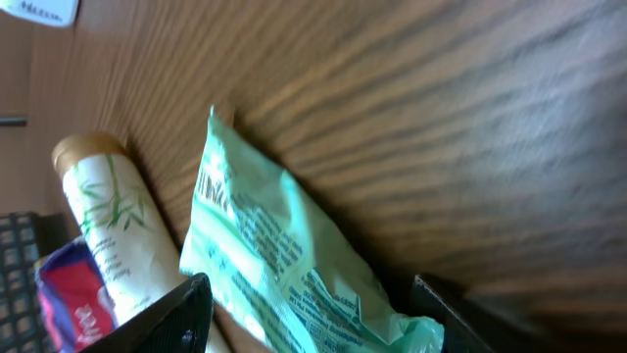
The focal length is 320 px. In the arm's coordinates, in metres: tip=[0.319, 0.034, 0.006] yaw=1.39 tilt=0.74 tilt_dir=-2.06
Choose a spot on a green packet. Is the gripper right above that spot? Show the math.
Green packet: pixel (297, 288)
Going straight down, the gripper lands at: (309, 291)
Offset right in the image ~ -0.003 m
Offset up in the image ~ 0.000 m
Image right, in the arm's axes = (cos(yaw), sin(yaw)) = (cos(1.39), sin(1.39)) = (0.180, 0.984)
Image up, in the arm's axes = (-sin(yaw), cos(yaw)) = (-0.984, 0.180)
Move = offset right * image right + offset up * image up = -0.003 * (0.180, 0.984) + 0.000 * (-0.984, 0.180) = (-0.001, -0.003) m
Target = tip + move = (0.319, 0.034) + (-0.001, -0.003) = (0.318, 0.031) m
Distance to move = sqrt((-0.001)**2 + (-0.003)**2) = 0.003 m
Lined up (within 0.02 m)? 0.003 < 0.02, so yes
